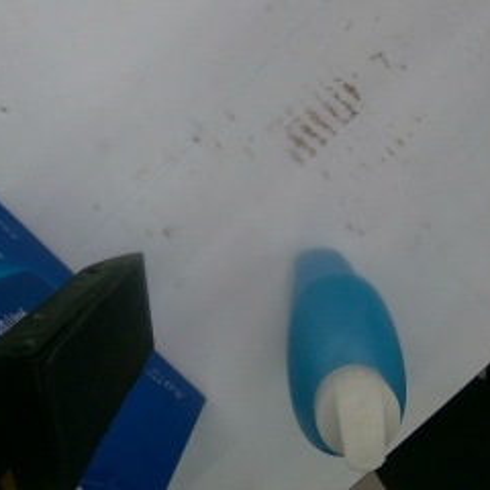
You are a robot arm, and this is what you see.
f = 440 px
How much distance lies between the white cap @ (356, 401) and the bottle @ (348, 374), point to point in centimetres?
1.2 centimetres

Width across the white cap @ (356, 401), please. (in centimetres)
3.2 centimetres

